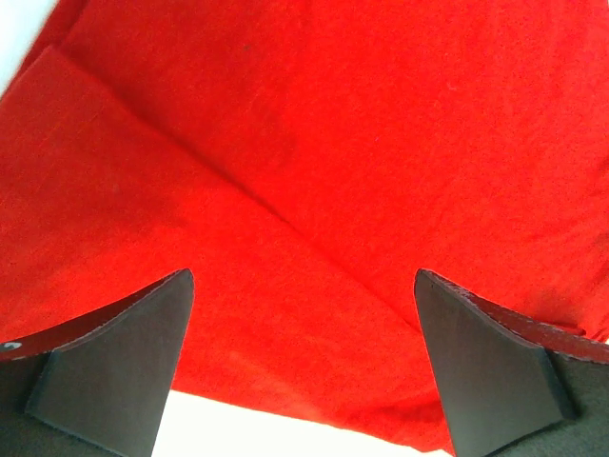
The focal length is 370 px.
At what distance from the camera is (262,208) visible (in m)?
0.187

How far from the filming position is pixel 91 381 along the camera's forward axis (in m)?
0.079

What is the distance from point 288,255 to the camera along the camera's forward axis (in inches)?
8.14

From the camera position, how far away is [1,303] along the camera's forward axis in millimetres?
154

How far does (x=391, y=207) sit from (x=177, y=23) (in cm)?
14.5

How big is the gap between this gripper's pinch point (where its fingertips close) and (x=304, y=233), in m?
0.058

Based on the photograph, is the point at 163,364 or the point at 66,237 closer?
the point at 163,364

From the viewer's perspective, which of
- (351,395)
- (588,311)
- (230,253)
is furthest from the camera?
(588,311)

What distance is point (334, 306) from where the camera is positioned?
0.240 metres

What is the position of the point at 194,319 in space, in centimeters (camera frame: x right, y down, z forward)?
(-6.0, 4.5, 19.9)

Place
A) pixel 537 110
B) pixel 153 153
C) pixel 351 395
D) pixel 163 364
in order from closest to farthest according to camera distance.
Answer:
pixel 163 364 → pixel 153 153 → pixel 537 110 → pixel 351 395

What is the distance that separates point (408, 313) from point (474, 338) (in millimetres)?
187

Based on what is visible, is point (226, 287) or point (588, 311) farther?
point (588, 311)

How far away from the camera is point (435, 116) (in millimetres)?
207

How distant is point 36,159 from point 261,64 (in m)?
0.094

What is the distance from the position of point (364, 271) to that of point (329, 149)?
0.087 meters

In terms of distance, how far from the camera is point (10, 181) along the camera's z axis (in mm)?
137

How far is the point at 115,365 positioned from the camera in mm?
89

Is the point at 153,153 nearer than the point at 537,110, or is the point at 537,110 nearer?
the point at 153,153

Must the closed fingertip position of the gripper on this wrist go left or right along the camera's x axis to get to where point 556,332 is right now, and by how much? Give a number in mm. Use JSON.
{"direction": "right", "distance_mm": 58}

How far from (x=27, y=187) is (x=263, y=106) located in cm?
9.8

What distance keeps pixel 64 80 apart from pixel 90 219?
5.4 cm

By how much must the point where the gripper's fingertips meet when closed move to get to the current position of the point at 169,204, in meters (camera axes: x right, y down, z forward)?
(-0.060, -0.031, 0.017)

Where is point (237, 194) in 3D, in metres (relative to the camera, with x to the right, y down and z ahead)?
(-0.033, -0.019, 0.178)

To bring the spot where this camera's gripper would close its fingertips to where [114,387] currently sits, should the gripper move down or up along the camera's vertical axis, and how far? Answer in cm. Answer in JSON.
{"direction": "down", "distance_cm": 1.9}

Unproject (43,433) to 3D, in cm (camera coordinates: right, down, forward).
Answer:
(-4.8, 3.6, 6.7)

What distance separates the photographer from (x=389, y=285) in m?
0.254
